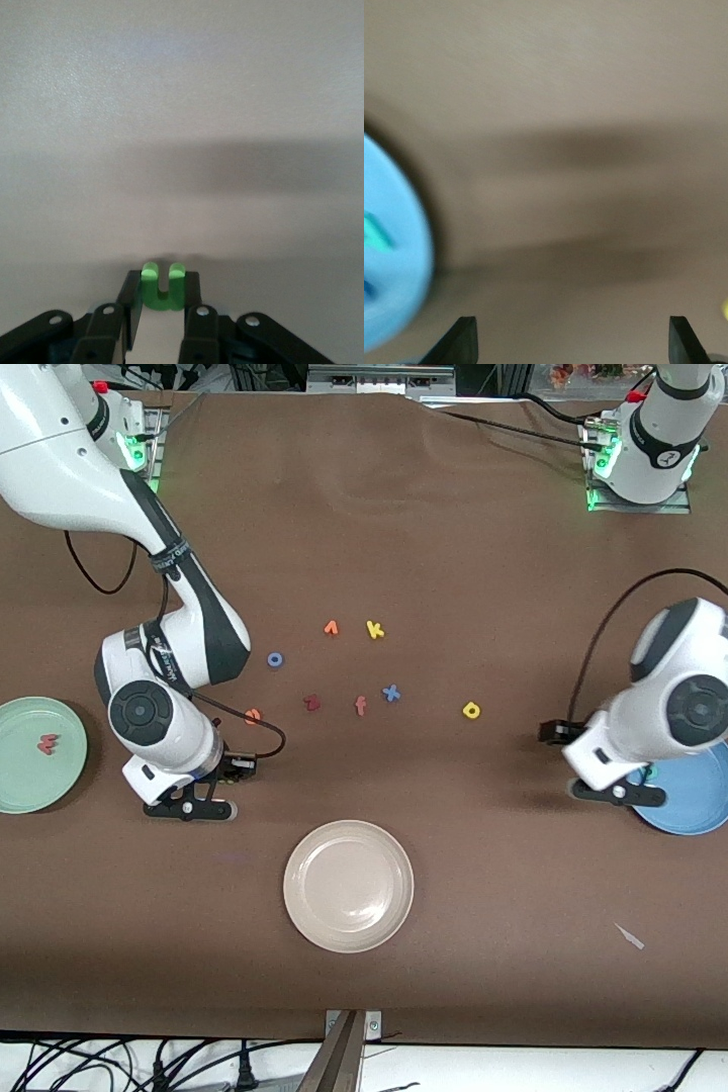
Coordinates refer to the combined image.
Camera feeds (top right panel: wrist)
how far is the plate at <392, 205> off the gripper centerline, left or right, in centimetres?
The lateral move that lines the hand up with the plate at <392, 205> is 13.0 centimetres to the left.

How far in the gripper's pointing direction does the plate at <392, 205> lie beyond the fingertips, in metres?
The forward offset of the plate at <392, 205> from the gripper's fingertips along the gripper's axis is 0.064 metres.

